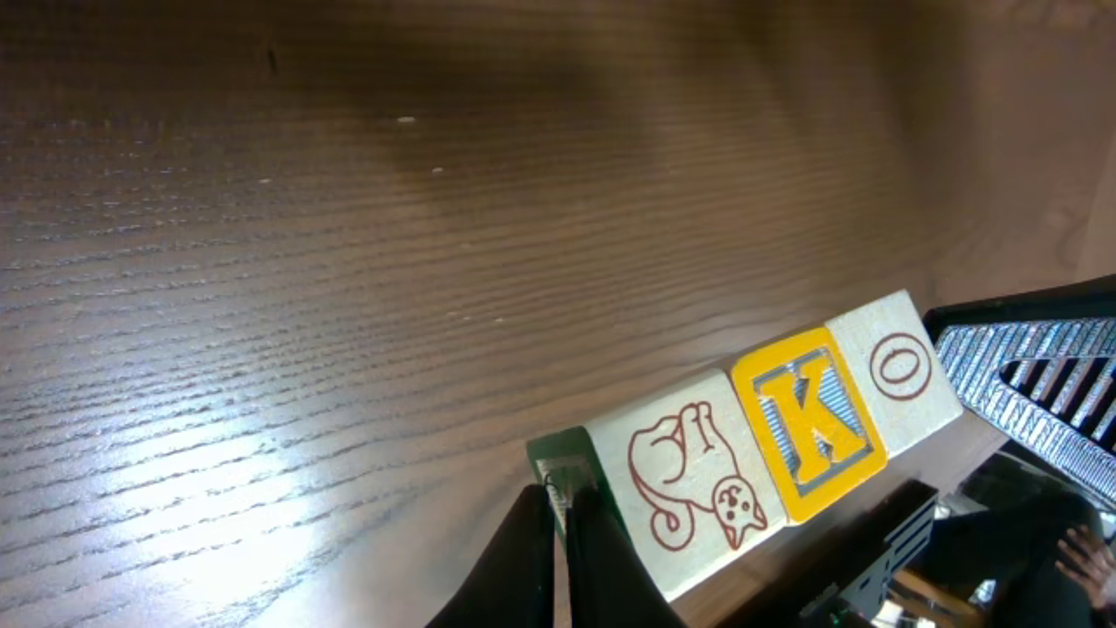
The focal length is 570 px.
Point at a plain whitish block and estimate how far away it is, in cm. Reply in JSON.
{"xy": [884, 346], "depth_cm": 11.5}
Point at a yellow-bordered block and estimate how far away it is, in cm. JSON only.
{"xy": [811, 424], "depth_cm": 10.5}
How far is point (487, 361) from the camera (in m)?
0.207
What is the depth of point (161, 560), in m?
0.158
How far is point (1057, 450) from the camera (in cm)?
11.9
